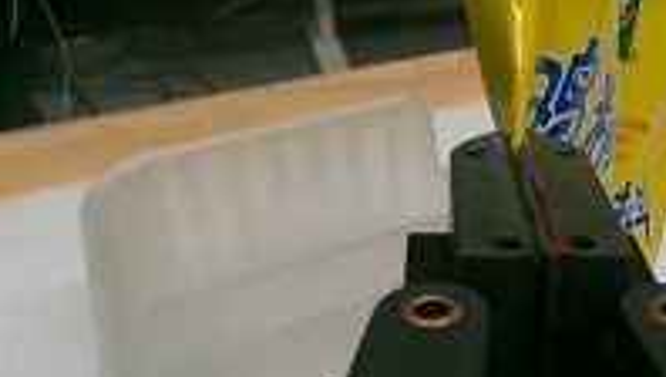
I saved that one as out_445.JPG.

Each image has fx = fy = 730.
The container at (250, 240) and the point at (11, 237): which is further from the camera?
point at (11, 237)
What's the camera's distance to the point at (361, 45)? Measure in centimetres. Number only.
169.4
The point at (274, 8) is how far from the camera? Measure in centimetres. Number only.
189.6
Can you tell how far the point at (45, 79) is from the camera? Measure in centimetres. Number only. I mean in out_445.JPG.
173.6
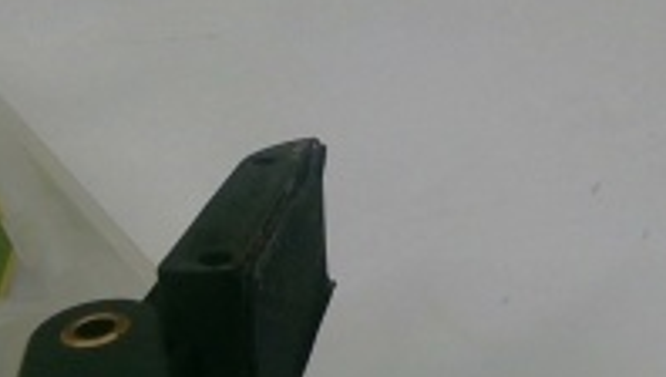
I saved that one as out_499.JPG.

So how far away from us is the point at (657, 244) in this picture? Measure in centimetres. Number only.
21.0
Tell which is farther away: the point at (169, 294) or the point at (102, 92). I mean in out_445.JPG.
point at (102, 92)
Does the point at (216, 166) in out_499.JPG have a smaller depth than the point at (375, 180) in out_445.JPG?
Yes.
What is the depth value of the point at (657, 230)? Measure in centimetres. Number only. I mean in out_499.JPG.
21.3
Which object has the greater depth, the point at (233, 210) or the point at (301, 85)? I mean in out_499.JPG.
point at (301, 85)
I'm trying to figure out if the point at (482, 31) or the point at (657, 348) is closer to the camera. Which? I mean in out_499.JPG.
point at (657, 348)
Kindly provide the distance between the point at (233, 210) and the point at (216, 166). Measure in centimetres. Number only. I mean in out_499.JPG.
15.6
